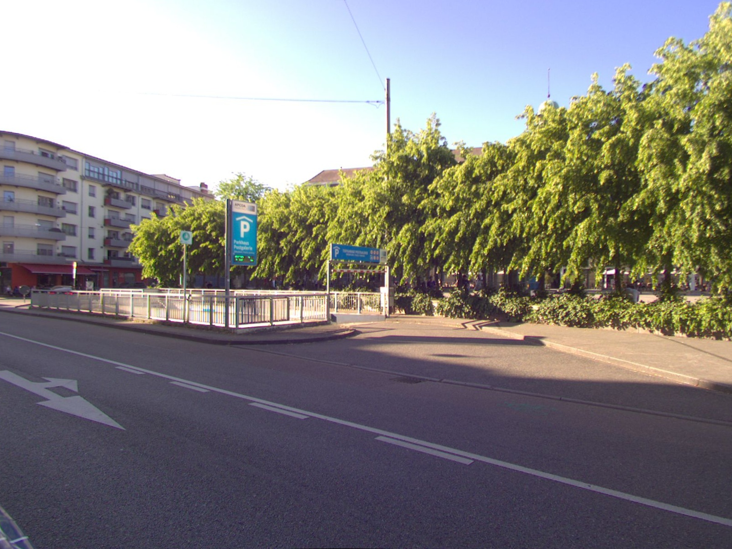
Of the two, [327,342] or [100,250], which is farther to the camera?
[100,250]

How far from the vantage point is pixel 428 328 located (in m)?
16.1

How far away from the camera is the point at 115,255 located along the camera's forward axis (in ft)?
215

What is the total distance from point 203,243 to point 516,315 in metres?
24.0

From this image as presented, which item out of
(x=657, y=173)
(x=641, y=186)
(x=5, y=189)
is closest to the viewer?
(x=657, y=173)

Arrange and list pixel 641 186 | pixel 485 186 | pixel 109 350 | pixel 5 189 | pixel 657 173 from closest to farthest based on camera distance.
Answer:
pixel 109 350
pixel 657 173
pixel 641 186
pixel 485 186
pixel 5 189

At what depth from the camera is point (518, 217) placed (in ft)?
51.3

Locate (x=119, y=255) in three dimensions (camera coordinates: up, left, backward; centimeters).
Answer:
(268, 3633, -6545)

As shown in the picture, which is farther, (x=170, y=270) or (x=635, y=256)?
(x=170, y=270)

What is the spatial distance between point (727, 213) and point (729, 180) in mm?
920

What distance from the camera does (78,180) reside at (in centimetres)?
5831

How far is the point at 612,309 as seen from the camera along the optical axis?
13776mm

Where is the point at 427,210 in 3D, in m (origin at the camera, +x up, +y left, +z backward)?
(2.50, -2.45, -18.42)

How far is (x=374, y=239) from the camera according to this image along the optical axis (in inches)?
832

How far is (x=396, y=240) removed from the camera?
60.3 feet

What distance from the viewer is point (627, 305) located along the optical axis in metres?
13.9

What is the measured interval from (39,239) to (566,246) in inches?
2290

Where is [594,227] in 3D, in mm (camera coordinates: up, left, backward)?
(1327, -6586, -13488)

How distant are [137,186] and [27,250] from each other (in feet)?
68.1

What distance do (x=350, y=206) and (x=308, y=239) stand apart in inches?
169

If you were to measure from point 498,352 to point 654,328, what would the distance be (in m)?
5.34

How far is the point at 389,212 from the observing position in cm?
1992

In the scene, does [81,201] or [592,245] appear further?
[81,201]
